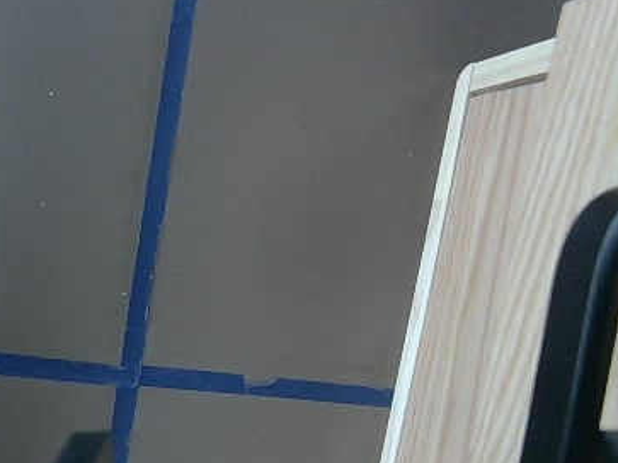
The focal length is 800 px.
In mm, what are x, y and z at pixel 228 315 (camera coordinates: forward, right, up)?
(372, -38, -40)

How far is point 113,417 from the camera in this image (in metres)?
0.361

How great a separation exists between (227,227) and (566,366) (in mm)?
245

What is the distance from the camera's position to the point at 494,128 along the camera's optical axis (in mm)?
347

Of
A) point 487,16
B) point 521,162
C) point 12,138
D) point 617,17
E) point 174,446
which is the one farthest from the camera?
point 487,16

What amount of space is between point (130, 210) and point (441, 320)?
0.490 ft

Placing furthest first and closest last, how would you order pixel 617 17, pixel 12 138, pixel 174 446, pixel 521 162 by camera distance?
pixel 174 446, pixel 12 138, pixel 521 162, pixel 617 17

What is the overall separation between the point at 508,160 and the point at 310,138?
0.094 m

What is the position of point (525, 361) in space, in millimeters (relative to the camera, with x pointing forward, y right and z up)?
(279, 76, -46)

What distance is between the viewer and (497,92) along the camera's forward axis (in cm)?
35.1

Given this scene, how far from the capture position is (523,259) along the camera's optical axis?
27.8cm

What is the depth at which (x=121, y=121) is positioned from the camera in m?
0.354

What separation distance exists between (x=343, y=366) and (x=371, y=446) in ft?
0.147

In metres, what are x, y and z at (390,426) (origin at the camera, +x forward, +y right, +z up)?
(0.394, 0.041, -0.097)

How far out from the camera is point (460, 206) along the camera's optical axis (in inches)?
14.38

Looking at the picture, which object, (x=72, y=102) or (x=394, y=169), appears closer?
(x=72, y=102)

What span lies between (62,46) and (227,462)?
0.204m

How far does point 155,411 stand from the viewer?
0.366m

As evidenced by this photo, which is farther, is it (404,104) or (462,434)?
(404,104)

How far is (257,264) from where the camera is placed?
0.374 metres

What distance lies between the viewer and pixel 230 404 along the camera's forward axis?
1.230ft

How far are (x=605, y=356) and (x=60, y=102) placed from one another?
0.274 metres

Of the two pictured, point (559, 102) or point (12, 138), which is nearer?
point (559, 102)
